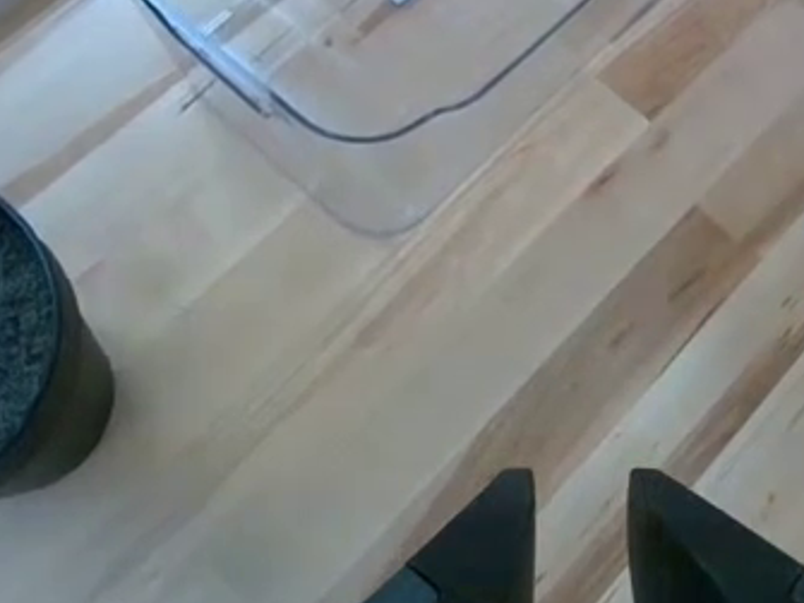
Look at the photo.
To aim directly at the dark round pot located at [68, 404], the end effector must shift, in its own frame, down.
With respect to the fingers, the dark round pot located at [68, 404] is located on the left.
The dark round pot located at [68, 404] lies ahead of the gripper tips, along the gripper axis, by 16 cm.
